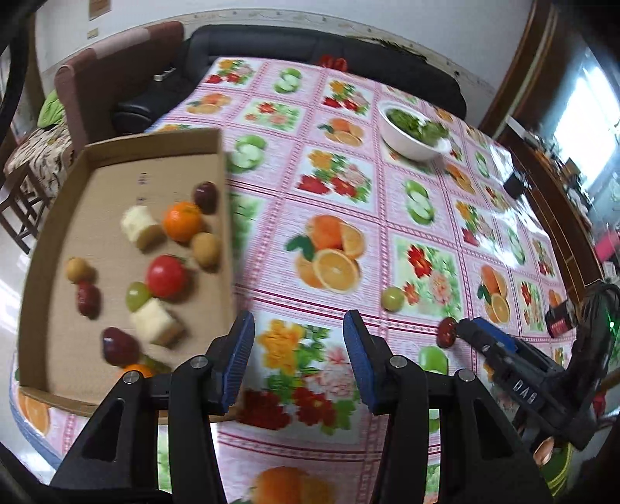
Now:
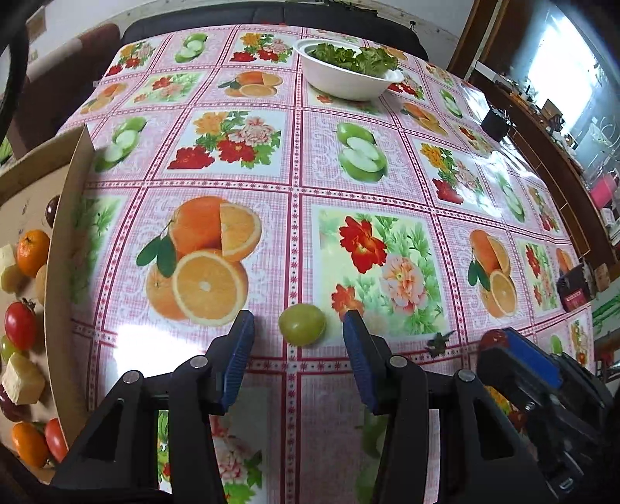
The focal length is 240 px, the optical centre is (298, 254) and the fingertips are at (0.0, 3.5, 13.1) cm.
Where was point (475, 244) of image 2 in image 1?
[484, 274]
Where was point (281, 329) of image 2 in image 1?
[379, 301]
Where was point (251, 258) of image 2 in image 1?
[361, 258]
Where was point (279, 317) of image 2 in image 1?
[377, 294]
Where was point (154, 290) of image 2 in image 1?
[301, 268]
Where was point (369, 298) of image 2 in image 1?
[422, 292]
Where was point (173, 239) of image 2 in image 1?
[312, 238]
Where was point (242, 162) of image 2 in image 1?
[349, 197]
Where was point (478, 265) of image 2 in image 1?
[484, 287]
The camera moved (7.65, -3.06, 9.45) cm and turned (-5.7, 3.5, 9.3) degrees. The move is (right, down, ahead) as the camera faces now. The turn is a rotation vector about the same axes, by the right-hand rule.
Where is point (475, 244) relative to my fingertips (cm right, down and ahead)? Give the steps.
Match in image 1: (484, 274)
Lens distortion: too large to triangulate
Depth by eye ≈ 17.9 cm
Right of the camera ≈ 16.6 cm
Down from the camera ≈ -1.0 cm
Offset = (right, down, depth) − fingertips = (16.6, -1.0, 17.9) − (0.0, 3.5, 13.1) = (16.6, -4.5, 4.8) cm
Would closing now pinch that exact spot? no
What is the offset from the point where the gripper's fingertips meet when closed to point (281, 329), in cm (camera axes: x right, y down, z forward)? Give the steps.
Match in image 1: (379, 301)
Lens distortion: too large to triangulate
Depth by eye ≈ 11.9 cm
Right of the camera ≈ -0.9 cm
Down from the camera ≈ 3.9 cm
Offset = (right, down, depth) − fingertips = (-0.9, 3.9, 11.9) − (0.0, 3.5, 13.1) = (-0.9, 0.4, -1.2) cm
Would closing now pinch that exact spot? yes
